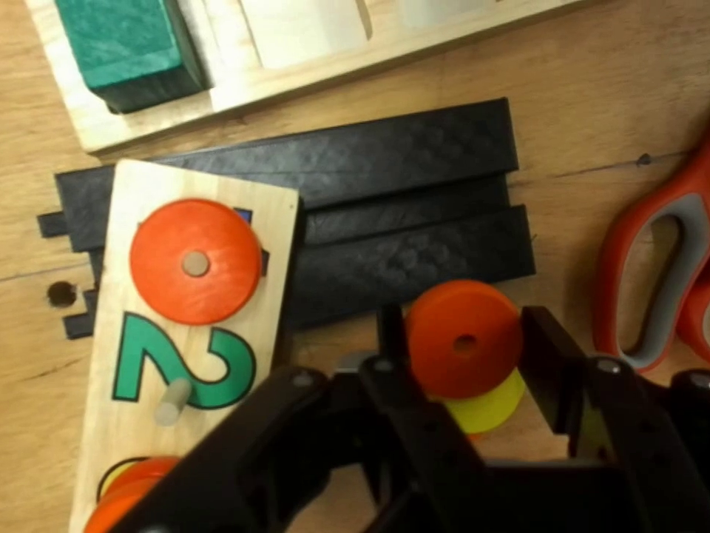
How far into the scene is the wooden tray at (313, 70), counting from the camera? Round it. Along the camera's viewing axis, the wooden tray at (313, 70) is 18 centimetres out.
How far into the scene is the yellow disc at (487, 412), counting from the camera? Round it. Along the camera's viewing axis, the yellow disc at (487, 412) is 18 centimetres out.
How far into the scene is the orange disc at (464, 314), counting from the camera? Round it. Along the camera's viewing axis, the orange disc at (464, 314) is 16 centimetres out.
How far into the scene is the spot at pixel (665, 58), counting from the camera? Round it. Along the camera's viewing axis, the spot at pixel (665, 58) is 21 centimetres out.
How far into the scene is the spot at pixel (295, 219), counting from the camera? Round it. Along the camera's viewing axis, the spot at pixel (295, 219) is 17 centimetres out.
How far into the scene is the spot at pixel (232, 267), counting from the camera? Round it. Along the camera's viewing axis, the spot at pixel (232, 267) is 16 centimetres out.
